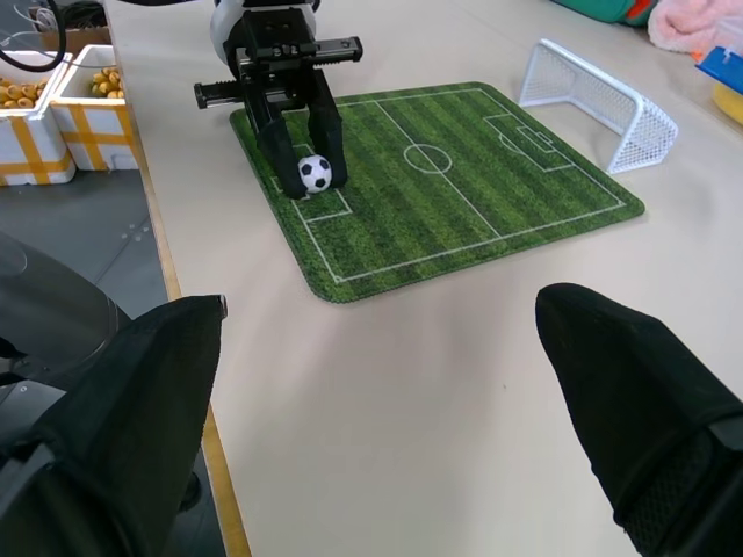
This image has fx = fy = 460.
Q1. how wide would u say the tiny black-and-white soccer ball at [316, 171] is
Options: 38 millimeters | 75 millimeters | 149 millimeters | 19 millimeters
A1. 19 millimeters

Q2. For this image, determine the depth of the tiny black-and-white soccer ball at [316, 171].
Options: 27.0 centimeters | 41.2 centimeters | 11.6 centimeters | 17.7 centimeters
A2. 27.0 centimeters

